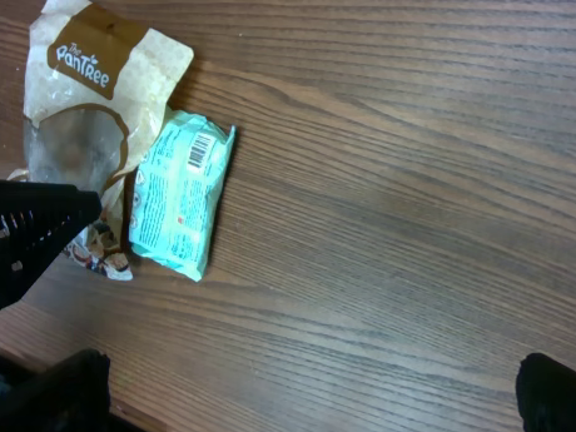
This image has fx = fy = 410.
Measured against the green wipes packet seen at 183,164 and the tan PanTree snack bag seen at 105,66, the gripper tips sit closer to the green wipes packet.
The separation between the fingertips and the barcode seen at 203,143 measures 24.5 centimeters.
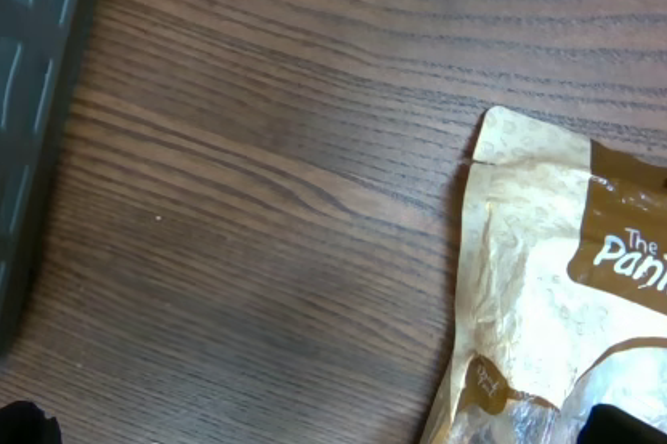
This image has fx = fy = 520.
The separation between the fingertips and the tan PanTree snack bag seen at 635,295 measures 16.3 centimeters.
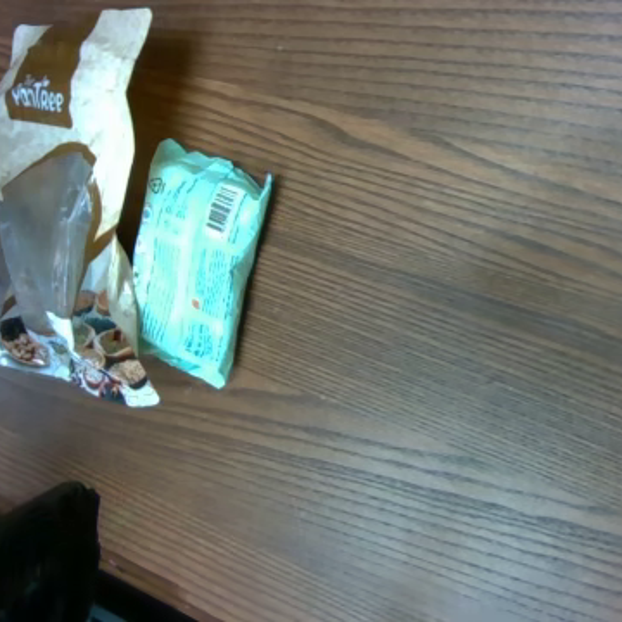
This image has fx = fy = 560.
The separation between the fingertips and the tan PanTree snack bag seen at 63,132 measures 29.9 centimeters.
